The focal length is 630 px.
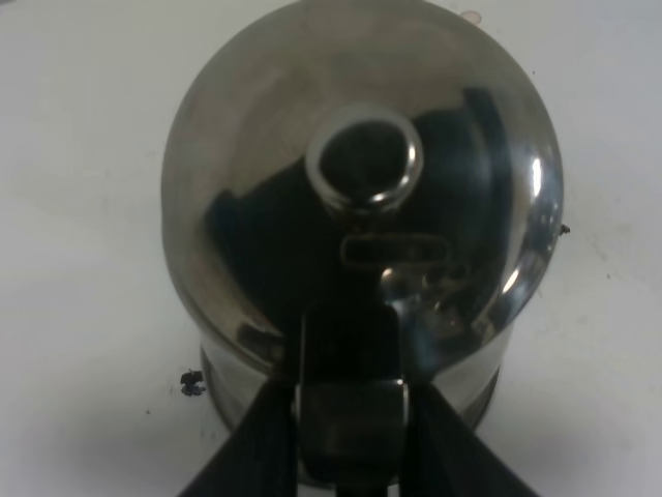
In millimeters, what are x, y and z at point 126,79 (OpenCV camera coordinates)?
(-90, -74, 281)

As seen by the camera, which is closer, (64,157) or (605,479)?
(605,479)

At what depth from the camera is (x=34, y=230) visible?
0.250m

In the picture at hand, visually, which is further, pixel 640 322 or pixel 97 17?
pixel 97 17

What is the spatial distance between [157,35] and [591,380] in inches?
9.01

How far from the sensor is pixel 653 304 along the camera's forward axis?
215 millimetres

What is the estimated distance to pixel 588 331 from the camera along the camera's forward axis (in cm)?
21.3

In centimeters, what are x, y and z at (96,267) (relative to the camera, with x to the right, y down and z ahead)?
(-8.8, 0.8, 23.9)

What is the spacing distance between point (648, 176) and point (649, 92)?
0.039 meters

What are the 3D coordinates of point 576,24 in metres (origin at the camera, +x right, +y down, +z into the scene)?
(0.104, -0.094, 0.267)

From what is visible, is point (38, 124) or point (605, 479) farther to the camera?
point (38, 124)

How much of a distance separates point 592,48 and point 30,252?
0.785ft

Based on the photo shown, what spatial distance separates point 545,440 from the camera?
0.654 feet

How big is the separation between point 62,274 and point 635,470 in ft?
0.680

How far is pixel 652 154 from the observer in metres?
0.238

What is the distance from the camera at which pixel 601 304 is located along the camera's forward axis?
0.709ft

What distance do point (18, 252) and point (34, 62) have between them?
0.098m

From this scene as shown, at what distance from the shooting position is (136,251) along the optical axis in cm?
24.0

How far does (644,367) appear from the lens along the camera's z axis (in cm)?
20.6

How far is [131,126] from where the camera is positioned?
26.8 cm

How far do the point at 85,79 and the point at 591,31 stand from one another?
0.720 feet
